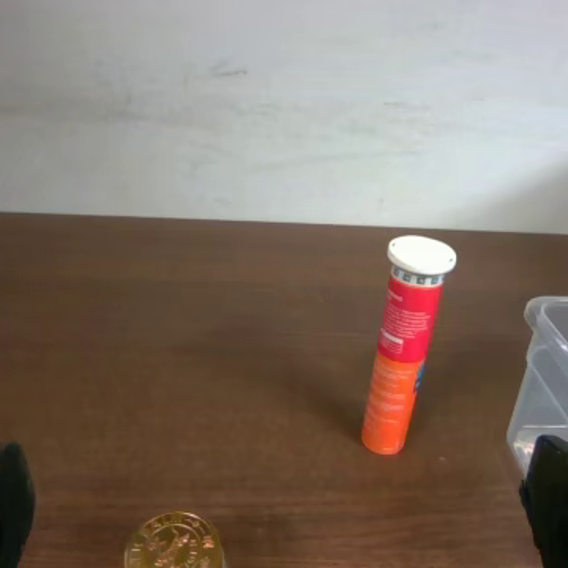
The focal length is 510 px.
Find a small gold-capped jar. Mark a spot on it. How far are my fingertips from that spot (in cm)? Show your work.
Where the fingertips would meet: at (278, 466), depth ≈ 9.5 cm
Small gold-capped jar: at (175, 541), depth ≈ 25.7 cm
Forward = object depth - fingertip depth = 25.7 - 9.5 = 16.2 cm
Right of the fingertips ≈ -5.3 cm
Down from the fingertips ≈ 9.6 cm
Distance = sqrt(forward^2 + right^2 + down^2) = sqrt(16.2^2 + (-5.3)^2 + 9.6^2) = 19.6 cm
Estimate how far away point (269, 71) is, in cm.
54.7
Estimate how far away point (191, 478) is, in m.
0.297
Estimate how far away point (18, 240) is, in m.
0.555
